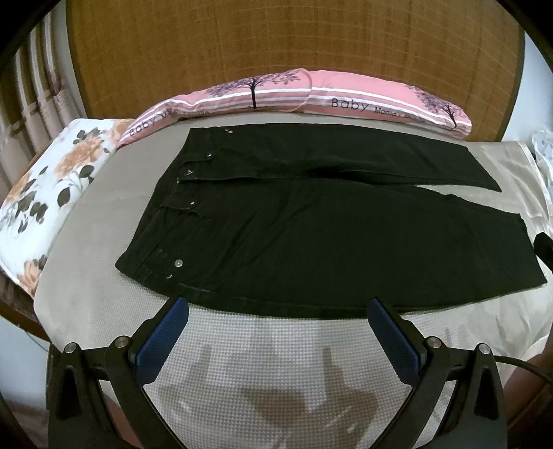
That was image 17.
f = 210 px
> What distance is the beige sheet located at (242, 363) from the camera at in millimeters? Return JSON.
{"estimate_mm": 168}
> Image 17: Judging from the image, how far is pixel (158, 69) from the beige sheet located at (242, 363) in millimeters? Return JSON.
{"estimate_mm": 874}
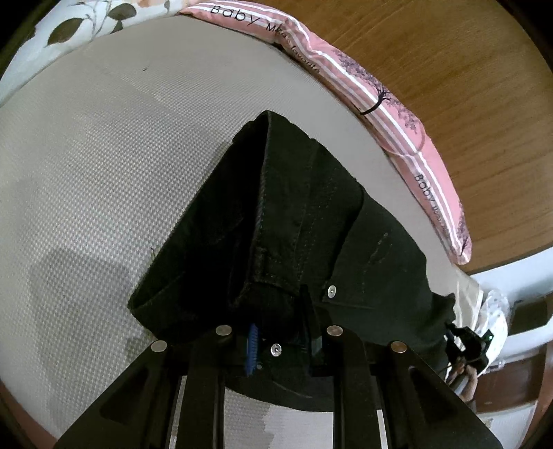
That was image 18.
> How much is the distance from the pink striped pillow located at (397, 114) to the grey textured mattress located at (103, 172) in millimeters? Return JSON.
{"estimate_mm": 487}
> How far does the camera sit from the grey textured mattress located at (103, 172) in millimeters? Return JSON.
{"estimate_mm": 113}
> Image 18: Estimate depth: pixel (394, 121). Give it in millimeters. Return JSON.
{"estimate_mm": 343}
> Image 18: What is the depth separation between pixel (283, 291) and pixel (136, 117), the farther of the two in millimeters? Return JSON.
{"estimate_mm": 37}
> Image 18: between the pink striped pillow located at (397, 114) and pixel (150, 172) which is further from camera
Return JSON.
{"estimate": "pink striped pillow located at (397, 114)"}
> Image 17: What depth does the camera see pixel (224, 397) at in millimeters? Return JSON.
{"estimate_mm": 146}
